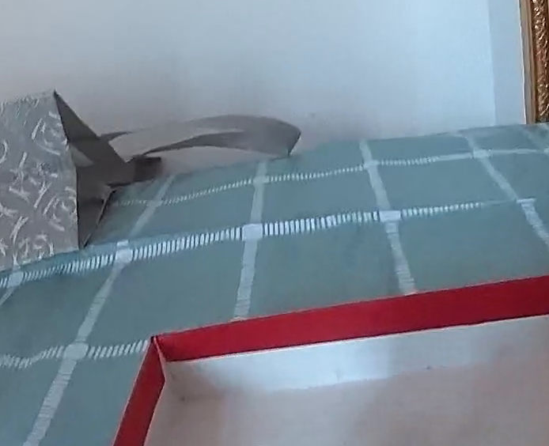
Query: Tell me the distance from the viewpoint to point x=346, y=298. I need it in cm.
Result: Approximately 30.3 centimeters
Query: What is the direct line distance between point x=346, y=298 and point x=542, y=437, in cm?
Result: Approximately 13.6 centimeters
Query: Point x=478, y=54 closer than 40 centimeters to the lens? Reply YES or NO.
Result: NO
